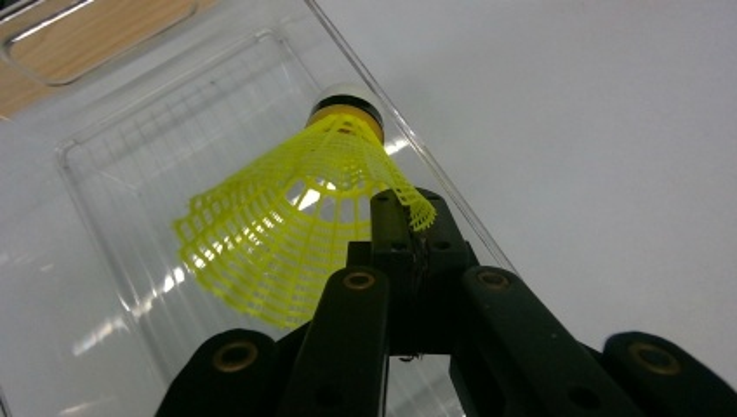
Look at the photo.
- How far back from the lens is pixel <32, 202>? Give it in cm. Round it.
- 21 cm
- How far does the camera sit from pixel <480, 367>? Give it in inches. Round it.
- 3 in
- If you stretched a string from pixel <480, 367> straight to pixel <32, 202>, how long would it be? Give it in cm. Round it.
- 26 cm
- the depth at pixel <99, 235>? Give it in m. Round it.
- 0.21 m
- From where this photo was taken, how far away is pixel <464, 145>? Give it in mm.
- 208 mm
